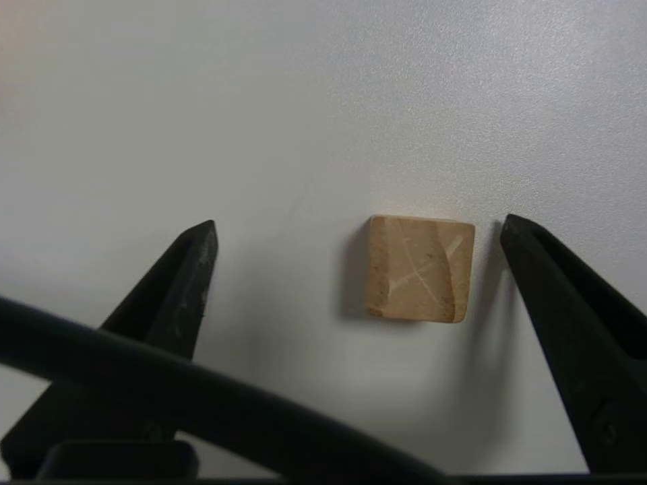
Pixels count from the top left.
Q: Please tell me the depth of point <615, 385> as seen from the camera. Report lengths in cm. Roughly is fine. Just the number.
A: 7
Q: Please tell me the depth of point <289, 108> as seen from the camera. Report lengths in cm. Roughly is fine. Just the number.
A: 13
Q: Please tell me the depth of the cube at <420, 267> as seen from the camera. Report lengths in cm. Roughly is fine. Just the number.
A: 11
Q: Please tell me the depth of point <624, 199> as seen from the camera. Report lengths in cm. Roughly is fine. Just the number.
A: 12
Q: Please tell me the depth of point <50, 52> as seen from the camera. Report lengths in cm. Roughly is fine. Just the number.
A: 13
